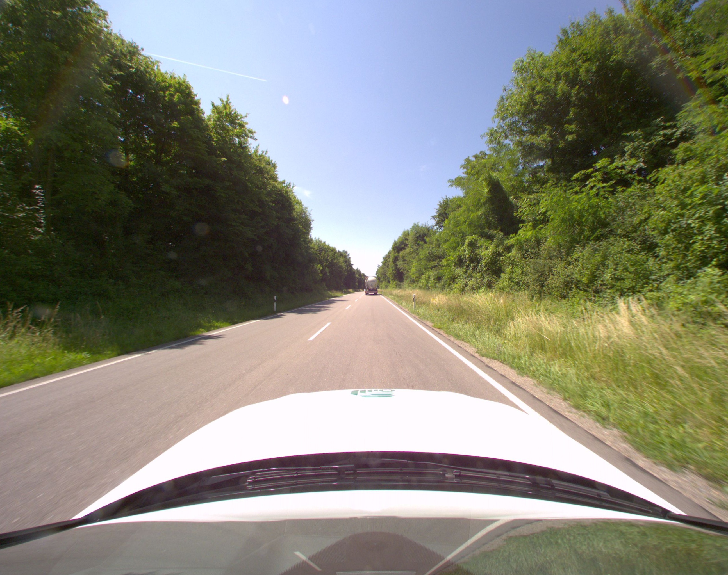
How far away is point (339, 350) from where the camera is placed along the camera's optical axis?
21.8 ft

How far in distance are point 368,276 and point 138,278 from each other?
42508mm

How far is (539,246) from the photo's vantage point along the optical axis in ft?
43.6

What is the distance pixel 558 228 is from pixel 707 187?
565cm

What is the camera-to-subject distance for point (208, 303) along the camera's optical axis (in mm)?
17369

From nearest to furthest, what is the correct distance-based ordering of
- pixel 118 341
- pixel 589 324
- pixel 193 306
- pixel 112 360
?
pixel 589 324 < pixel 112 360 < pixel 118 341 < pixel 193 306

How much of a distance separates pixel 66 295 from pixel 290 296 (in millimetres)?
22700

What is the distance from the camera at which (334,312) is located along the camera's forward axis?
17.1 meters

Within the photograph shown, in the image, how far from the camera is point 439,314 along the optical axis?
13.2 metres

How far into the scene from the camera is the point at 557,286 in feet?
35.0

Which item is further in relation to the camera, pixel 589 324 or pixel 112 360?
pixel 112 360

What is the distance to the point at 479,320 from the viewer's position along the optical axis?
9.08 m

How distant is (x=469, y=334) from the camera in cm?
804

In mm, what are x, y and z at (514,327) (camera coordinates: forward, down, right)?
(7410, 1123, 3962)

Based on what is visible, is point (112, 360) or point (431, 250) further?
point (431, 250)

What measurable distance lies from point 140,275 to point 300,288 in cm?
2625

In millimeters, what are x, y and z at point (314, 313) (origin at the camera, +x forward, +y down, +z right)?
(16789, 1684, -3357)

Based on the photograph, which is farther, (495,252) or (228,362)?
(495,252)

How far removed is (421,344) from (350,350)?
73.8 inches

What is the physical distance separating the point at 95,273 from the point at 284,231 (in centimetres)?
1676

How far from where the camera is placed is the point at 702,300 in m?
5.83

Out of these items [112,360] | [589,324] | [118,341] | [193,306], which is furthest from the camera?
[193,306]

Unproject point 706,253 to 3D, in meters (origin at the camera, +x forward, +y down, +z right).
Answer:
(6.53, -0.77, 8.09)
